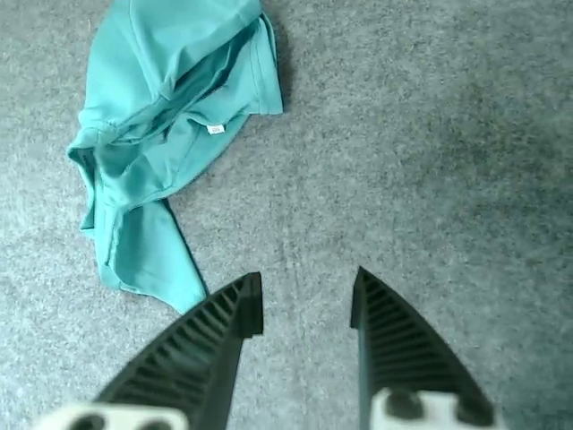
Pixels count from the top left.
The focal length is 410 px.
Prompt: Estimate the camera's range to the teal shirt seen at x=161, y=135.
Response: 28.4 centimetres

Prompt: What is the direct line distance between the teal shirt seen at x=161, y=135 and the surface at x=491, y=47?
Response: 21.6 centimetres

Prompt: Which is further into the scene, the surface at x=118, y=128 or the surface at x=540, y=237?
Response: The surface at x=118, y=128

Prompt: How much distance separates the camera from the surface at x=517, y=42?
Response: 23.6 centimetres

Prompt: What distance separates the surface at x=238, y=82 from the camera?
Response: 27.1 centimetres

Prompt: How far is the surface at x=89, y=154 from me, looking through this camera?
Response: 28.5 centimetres

